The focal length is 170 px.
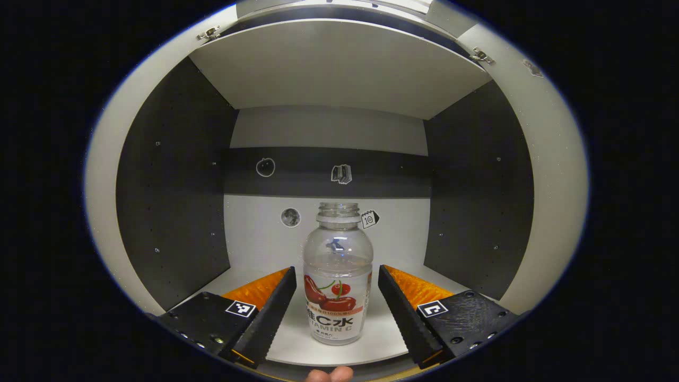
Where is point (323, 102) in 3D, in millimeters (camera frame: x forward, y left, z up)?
(318, 43, 225)

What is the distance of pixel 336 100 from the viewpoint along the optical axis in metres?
0.313

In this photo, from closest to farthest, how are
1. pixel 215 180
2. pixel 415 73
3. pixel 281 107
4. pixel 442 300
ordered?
pixel 442 300
pixel 415 73
pixel 215 180
pixel 281 107

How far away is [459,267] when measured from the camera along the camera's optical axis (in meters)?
0.246

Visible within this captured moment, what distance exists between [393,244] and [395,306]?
280mm

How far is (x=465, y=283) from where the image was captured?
0.214 m

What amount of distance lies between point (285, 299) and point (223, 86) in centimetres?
38.4

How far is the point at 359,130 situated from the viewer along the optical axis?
13.64 inches

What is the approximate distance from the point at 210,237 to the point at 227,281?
0.109 metres

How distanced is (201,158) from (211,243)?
0.181 meters

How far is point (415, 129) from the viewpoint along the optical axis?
37.2 centimetres

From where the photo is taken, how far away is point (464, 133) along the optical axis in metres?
0.244

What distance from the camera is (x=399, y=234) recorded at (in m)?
0.362

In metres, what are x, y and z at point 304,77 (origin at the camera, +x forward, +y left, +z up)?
(0.226, 0.067, 0.229)

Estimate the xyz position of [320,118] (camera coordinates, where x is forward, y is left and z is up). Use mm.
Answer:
(333, 48, 184)

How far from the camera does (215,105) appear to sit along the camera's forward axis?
203 mm

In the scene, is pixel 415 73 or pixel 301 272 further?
pixel 301 272

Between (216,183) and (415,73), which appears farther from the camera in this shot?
(216,183)

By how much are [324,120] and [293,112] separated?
72 millimetres

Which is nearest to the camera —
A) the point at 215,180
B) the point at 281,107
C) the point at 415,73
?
the point at 415,73

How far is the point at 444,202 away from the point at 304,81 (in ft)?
1.271

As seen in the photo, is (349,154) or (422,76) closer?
(422,76)

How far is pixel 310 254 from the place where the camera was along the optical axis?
120mm
